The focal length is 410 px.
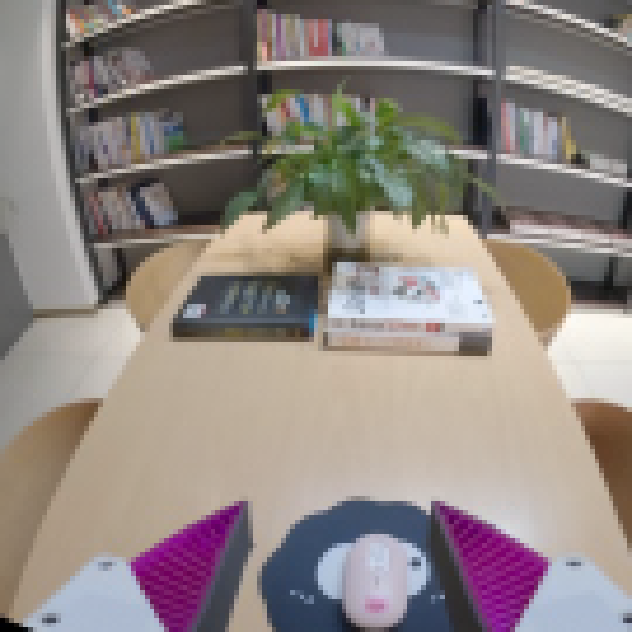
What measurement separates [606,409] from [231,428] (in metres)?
0.585

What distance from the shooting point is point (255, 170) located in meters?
1.874

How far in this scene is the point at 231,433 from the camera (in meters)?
0.508

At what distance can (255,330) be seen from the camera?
66.9 cm

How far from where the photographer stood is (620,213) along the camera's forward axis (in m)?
2.037

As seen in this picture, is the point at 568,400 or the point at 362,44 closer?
the point at 568,400

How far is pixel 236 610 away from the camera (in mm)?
309

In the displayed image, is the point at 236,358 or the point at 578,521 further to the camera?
the point at 236,358

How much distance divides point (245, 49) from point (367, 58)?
0.547 m

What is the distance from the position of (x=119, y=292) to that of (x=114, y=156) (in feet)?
2.933

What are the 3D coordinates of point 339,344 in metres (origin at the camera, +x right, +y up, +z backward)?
(0.037, -0.043, -0.642)

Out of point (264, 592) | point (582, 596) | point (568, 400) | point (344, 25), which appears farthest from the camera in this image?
point (344, 25)

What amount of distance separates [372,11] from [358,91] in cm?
46.8

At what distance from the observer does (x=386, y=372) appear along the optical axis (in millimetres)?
597

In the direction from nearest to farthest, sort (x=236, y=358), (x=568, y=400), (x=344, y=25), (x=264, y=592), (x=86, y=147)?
(x=264, y=592), (x=568, y=400), (x=236, y=358), (x=344, y=25), (x=86, y=147)

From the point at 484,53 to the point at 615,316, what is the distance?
173.9 cm

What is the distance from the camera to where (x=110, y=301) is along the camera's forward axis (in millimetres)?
2429

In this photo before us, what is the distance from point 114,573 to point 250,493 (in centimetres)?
36.6

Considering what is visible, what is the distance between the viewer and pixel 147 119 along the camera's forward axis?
1.847 metres

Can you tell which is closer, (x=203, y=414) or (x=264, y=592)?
(x=264, y=592)

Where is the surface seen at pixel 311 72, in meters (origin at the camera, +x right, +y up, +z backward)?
(-0.037, 1.272, -1.859)

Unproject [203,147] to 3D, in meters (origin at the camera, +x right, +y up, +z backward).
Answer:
(-0.607, 0.916, -2.025)

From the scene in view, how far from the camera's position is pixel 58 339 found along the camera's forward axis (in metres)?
2.150
